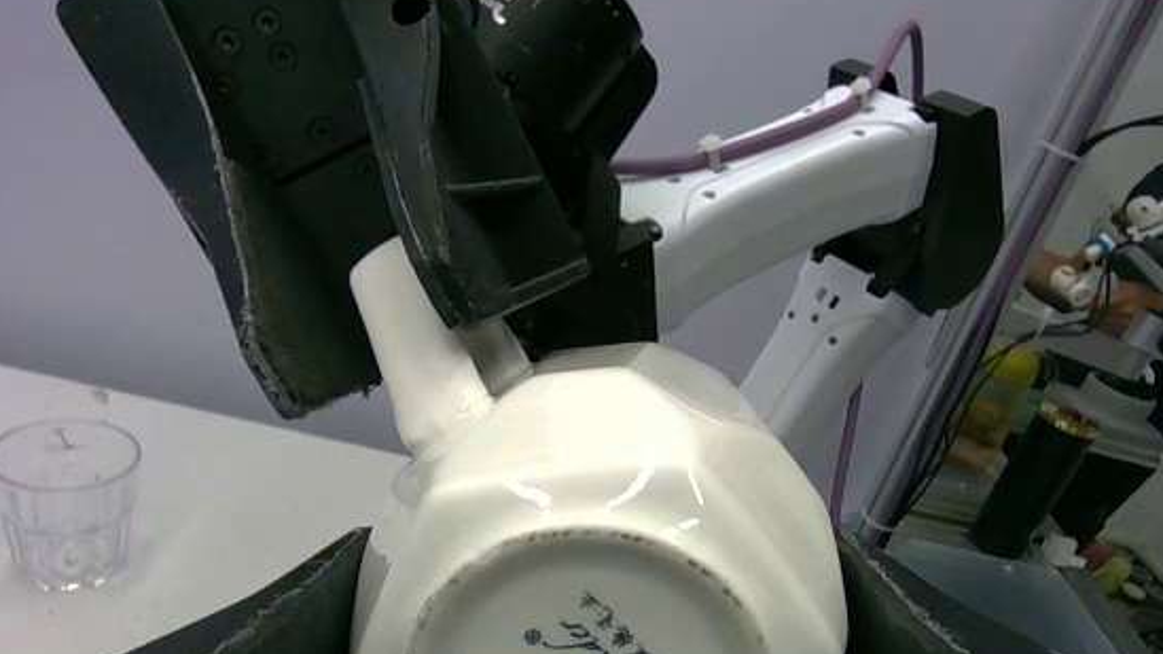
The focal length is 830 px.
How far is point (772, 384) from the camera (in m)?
0.497
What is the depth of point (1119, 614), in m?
0.879
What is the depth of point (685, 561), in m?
0.099
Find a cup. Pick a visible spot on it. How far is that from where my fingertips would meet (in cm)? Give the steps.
Where the fingertips would meet: pixel (605, 587), depth: about 14.8 cm
Cup: pixel (66, 475), depth: about 55.6 cm
Ahead = object depth - fingertip depth = 55.6 - 14.8 = 40.8 cm
Right of the fingertips: about -38.9 cm
Down from the fingertips: about -0.8 cm
Distance = sqrt(ahead^2 + right^2 + down^2) = sqrt(40.8^2 + (-38.9)^2 + (-0.8)^2) = 56.4 cm
